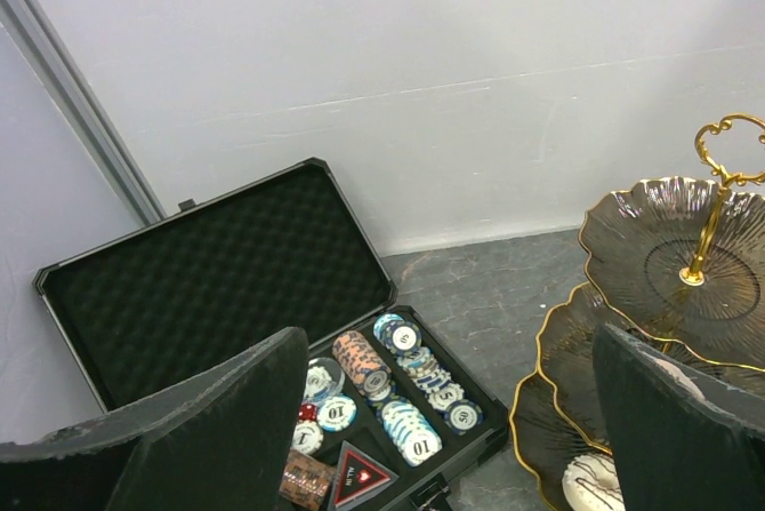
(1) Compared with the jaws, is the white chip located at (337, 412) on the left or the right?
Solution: Left
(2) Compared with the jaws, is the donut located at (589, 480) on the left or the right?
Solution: Right
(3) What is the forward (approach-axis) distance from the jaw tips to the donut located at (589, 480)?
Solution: 53 mm
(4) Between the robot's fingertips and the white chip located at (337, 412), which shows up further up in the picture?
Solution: The robot's fingertips
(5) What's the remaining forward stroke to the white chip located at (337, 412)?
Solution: 132 mm
